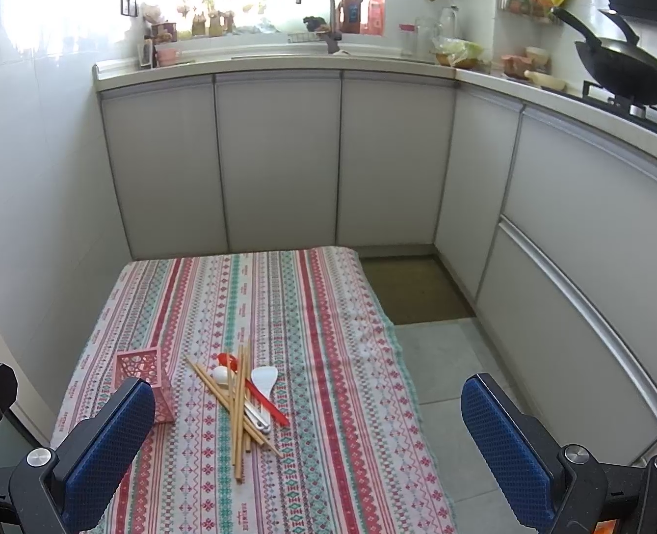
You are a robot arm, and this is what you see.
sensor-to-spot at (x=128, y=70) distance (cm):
103.2
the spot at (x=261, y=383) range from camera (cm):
59.8
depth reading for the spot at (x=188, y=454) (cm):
46.5
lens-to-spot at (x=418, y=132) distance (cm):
123.5
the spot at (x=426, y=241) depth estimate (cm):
154.2
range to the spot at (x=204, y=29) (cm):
129.3
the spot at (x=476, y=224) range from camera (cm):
118.3
